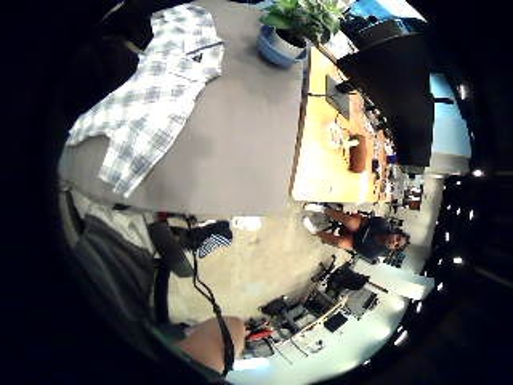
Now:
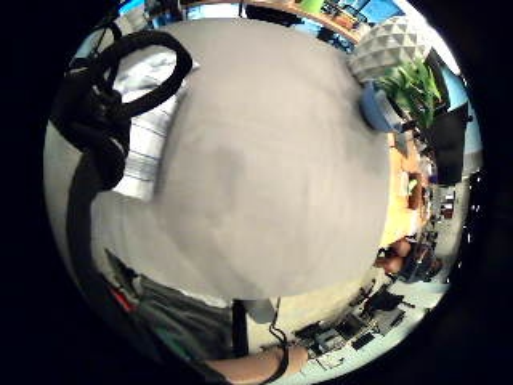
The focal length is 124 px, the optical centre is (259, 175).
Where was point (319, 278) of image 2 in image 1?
[194, 193]
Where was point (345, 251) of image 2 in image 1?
[224, 168]
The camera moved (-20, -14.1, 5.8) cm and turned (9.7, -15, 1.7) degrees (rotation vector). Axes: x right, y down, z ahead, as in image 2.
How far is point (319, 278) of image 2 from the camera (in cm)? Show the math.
Match in image 1: (194, 193)
Lens distortion: too large to triangulate
Depth: about 19.9 cm
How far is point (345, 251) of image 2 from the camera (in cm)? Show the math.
Match in image 1: (224, 168)
Lens distortion: too large to triangulate
Depth: about 21.5 cm
